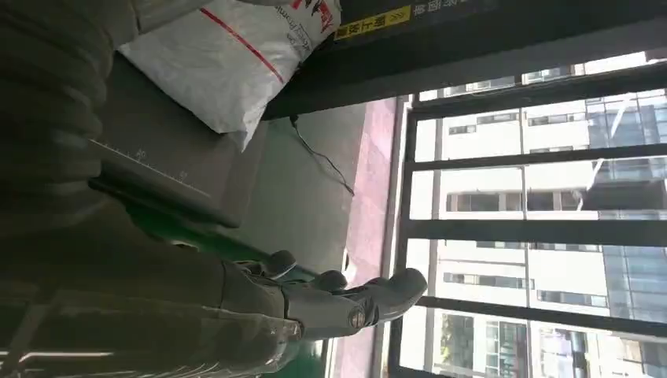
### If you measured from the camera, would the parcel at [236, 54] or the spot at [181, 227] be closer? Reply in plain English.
Going with the parcel at [236, 54].

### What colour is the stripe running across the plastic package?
Red

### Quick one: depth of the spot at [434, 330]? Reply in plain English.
Estimated at 221.1 cm.

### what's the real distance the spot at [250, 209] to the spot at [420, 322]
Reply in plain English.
209.9 cm or so.

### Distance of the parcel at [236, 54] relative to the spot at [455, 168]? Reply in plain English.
Looks like 222.1 cm.

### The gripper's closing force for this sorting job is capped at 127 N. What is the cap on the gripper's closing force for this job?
127 N

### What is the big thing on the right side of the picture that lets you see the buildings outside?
Window

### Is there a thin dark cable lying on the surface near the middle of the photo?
Yes, there is.

